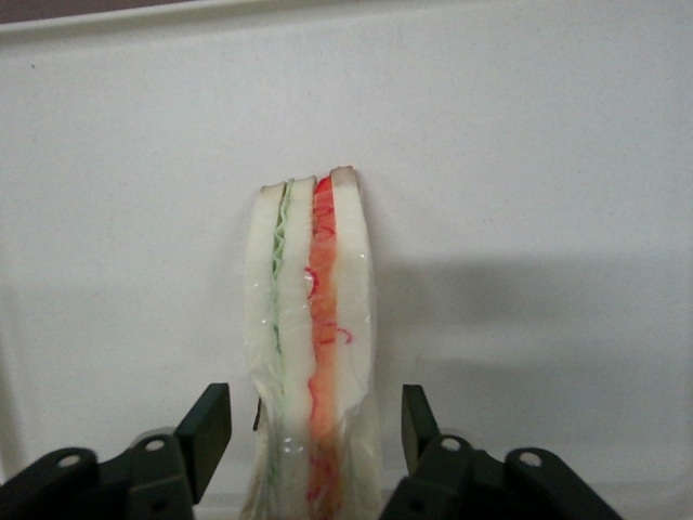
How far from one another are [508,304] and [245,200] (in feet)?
0.454

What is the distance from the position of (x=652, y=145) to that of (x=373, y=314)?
155mm

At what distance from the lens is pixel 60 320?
22.2cm

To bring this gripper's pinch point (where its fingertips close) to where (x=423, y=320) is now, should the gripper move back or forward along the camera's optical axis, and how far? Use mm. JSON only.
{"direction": "forward", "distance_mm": 46}

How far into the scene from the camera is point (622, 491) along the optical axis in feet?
0.708

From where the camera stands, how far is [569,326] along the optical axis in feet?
0.671

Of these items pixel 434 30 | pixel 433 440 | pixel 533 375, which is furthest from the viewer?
pixel 533 375

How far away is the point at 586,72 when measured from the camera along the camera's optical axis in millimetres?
187

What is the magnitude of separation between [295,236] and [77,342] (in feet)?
0.504

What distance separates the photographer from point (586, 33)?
18.4 centimetres

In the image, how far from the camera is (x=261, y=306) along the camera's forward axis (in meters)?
0.147

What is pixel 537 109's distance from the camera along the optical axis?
190 millimetres

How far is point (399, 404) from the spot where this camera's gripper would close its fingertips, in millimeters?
68

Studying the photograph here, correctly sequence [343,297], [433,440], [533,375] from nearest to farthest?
1. [433,440]
2. [343,297]
3. [533,375]

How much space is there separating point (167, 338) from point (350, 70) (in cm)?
16.2

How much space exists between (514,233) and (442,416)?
100 millimetres

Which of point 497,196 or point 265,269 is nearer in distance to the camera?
point 265,269

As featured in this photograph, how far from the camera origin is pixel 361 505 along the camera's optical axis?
13.3 centimetres

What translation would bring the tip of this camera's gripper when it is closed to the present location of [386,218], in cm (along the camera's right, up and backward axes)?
(3.0, 7.5, -3.9)

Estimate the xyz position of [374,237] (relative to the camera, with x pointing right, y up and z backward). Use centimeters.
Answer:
(1.2, 1.4, -20.4)

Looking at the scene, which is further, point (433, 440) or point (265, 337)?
point (265, 337)

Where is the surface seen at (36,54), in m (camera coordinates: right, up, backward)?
(-0.151, 0.102, -0.202)

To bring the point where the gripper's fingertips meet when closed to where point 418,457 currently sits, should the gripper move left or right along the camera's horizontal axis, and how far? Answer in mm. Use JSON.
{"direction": "right", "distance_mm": 32}

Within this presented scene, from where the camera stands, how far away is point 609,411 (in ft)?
0.688

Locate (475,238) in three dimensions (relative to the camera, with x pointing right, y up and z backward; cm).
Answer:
(6.1, 1.3, -20.1)

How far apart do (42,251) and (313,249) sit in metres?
0.162

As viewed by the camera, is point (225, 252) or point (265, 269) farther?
point (225, 252)
